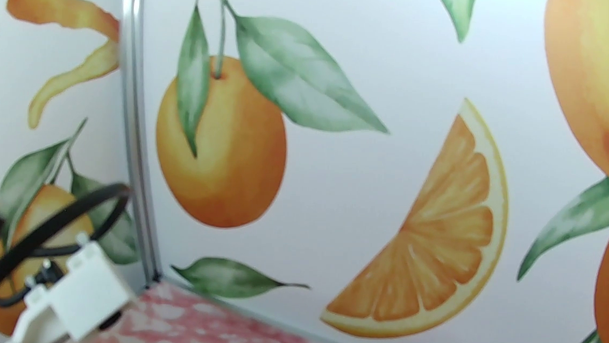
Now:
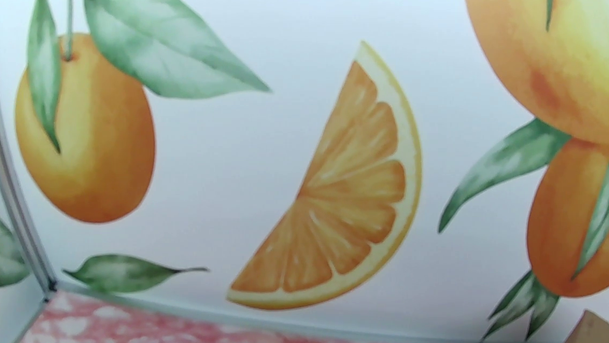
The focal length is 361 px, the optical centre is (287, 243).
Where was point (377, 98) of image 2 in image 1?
[475, 149]
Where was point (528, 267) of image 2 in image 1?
[593, 328]
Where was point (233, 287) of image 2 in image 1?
[329, 308]
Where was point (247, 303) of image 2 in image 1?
[337, 326]
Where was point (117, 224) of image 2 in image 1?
[236, 231]
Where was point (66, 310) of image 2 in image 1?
[165, 298]
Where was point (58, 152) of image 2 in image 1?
[194, 157]
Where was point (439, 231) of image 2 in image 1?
[517, 279]
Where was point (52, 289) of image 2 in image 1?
[156, 280]
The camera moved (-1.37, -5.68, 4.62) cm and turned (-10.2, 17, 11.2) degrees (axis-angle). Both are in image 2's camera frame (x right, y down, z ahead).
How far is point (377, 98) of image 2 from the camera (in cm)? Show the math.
Same point in image 1: (475, 149)
Lens distortion: too large to triangulate
Estimated depth ≈ 31.3 cm
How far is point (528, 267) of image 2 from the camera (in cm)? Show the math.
Same point in image 1: (593, 328)
Lens distortion: too large to triangulate
Estimated depth ≈ 37.4 cm
